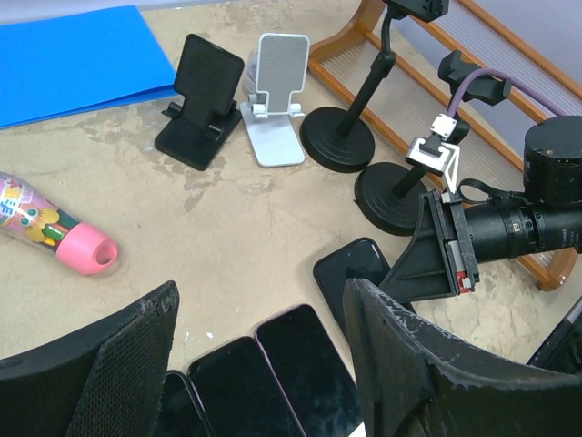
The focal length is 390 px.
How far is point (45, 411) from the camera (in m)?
0.066
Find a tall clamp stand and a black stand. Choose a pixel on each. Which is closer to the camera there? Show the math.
Tall clamp stand: at (336, 136), depth ~ 54.4 cm
Black stand: at (191, 138), depth ~ 47.6 cm
Compare the depths: 47.6 < 54.4
Closer: black stand
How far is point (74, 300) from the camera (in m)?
0.356
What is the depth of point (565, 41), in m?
0.621
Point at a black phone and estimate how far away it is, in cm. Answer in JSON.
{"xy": [188, 419], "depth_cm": 33.0}
